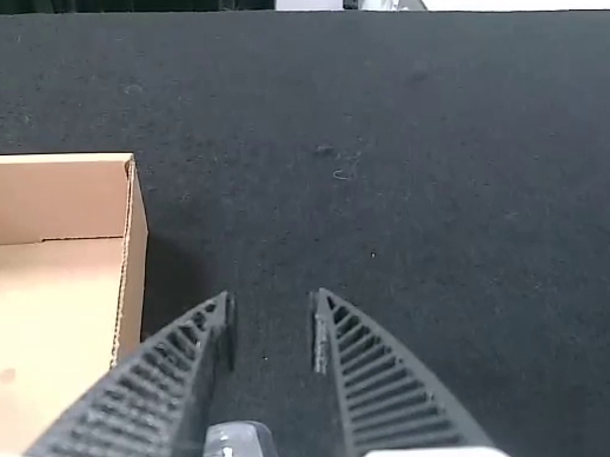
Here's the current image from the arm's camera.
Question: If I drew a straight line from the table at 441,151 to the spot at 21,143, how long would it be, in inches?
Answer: 9.6

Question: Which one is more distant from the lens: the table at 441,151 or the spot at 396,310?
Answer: table at 441,151

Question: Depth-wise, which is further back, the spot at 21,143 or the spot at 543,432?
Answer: spot at 21,143

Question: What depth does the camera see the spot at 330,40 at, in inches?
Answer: 14.9

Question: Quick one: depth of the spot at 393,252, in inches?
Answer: 10.4

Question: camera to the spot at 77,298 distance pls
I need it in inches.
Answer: 9.7

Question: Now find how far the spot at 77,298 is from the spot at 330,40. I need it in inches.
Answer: 9.7

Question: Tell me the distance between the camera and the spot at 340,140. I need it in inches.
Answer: 12.3

